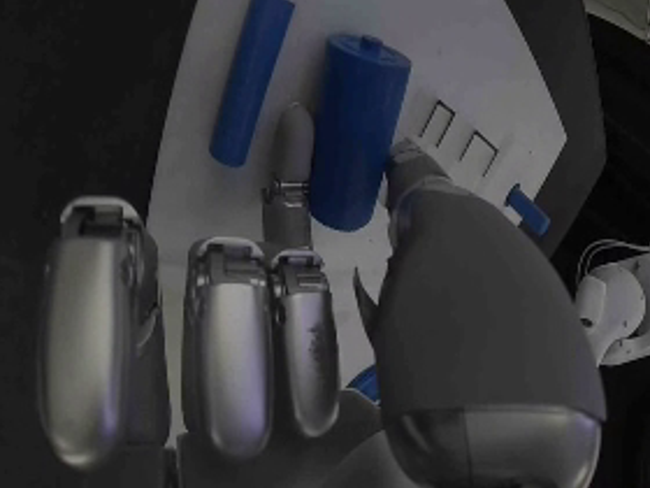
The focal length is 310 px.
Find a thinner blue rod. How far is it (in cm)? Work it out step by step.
Position in the image: (249, 75)
Opposite edges: (229, 70), (269, 83)
Span in the image = sqrt((269 - 229)^2 + (83 - 70)^2) = 42 px
Real span ≈ 1.4 cm
Depth = focal length * real span / span in the image = 310 * 1.4 / 42 = 10.3 cm
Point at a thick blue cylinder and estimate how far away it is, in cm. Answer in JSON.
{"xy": [351, 126], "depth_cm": 11.4}
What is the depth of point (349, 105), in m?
0.111
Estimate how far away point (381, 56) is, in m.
0.112
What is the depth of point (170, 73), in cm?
9.8
